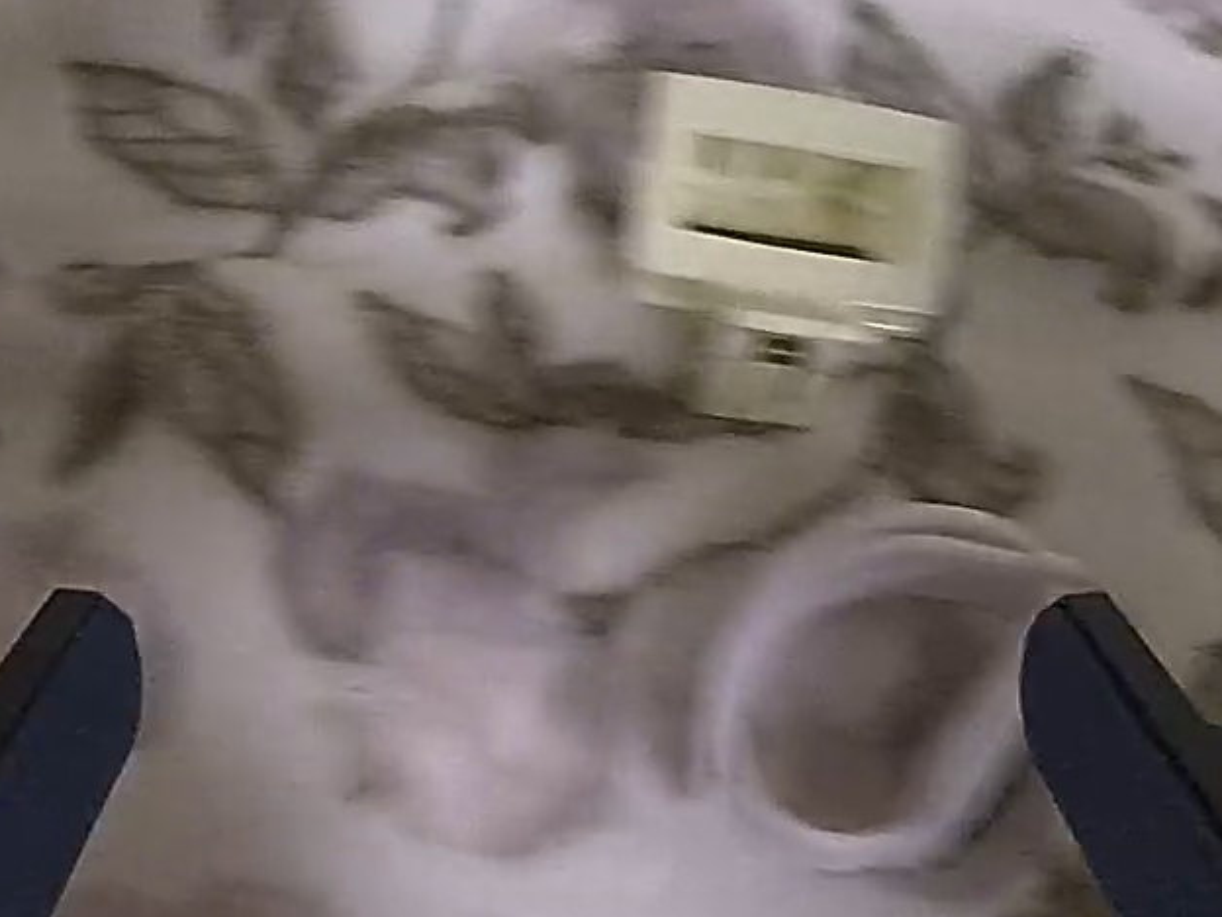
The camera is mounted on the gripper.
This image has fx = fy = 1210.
If the camera pans steadily, which direction, left or right, makes the cream plastic clip drop out of view soonest?
[A] left [B] right
Answer: A
After spinning the image half a turn, is the cream plastic clip on the left-hand side?
[A] yes [B] no
Answer: A
